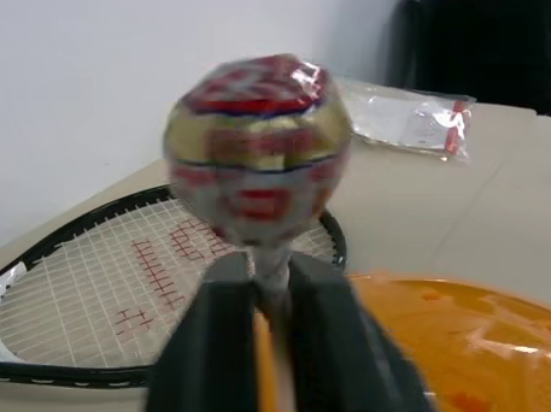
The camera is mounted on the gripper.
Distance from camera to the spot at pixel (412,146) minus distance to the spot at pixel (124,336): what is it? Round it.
Roughly 31 centimetres farther from the camera.
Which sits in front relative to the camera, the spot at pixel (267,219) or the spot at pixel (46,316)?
the spot at pixel (267,219)
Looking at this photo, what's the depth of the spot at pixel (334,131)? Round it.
It's 8 centimetres away.
